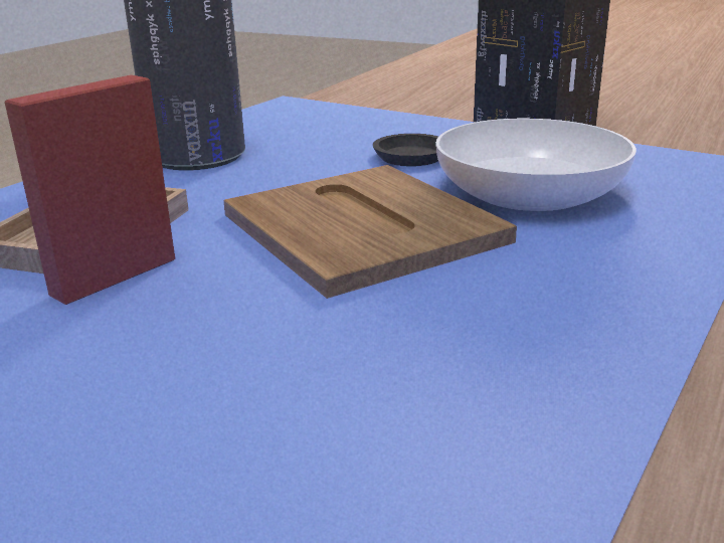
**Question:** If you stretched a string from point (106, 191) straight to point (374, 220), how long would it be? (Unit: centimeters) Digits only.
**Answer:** 13.6

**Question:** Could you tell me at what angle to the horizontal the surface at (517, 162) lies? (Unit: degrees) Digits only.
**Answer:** 0

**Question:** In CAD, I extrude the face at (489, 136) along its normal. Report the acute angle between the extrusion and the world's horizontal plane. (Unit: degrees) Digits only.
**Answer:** 21

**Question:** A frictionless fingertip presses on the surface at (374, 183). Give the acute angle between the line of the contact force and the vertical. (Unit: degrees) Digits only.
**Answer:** 0

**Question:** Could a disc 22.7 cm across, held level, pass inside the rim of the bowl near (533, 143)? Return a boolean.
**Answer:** False

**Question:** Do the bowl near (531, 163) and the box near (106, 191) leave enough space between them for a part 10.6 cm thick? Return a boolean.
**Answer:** True

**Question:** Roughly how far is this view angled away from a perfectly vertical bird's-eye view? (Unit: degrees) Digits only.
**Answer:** 64

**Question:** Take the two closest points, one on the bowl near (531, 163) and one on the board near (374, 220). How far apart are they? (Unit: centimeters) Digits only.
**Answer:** 0.8

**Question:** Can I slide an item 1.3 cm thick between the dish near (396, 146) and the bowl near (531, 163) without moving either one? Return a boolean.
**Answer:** True

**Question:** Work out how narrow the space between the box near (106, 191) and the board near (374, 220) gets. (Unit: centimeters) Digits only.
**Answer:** 4.3

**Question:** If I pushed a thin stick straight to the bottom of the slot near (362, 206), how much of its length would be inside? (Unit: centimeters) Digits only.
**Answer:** 0.5

